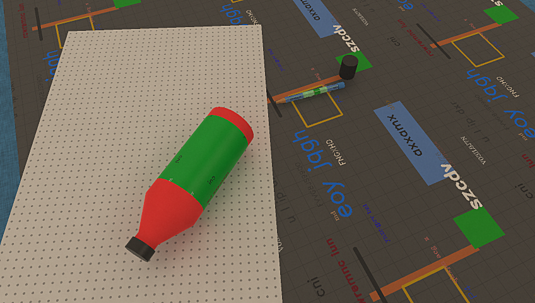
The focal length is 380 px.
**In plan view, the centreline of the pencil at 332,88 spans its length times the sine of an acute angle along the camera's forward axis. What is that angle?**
19°.

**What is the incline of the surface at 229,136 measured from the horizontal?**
34°.

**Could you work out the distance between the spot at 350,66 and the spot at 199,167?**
283mm.

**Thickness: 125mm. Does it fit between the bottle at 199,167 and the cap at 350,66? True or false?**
True.

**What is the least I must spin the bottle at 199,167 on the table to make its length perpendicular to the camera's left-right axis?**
28°.

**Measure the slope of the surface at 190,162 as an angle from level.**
1°.

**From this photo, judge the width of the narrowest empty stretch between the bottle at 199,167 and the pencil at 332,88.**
80mm.

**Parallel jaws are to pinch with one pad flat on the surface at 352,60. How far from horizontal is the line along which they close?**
90°.

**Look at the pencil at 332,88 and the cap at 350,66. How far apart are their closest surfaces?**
12mm.

